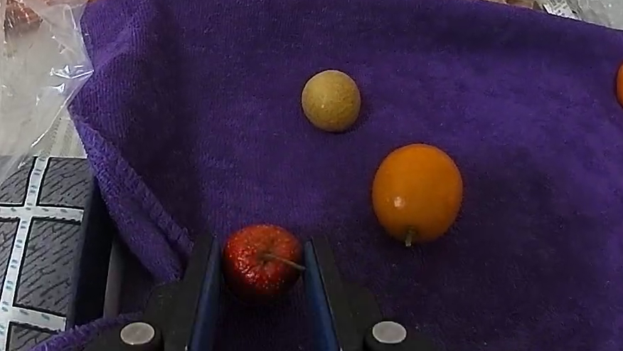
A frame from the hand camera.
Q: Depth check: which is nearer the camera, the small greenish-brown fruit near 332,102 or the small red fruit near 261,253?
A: the small red fruit
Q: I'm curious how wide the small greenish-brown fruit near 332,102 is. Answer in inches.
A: 0.9in
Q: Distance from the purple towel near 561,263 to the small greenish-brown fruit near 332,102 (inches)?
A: 4.5in
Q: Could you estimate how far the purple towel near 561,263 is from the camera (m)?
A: 0.136m
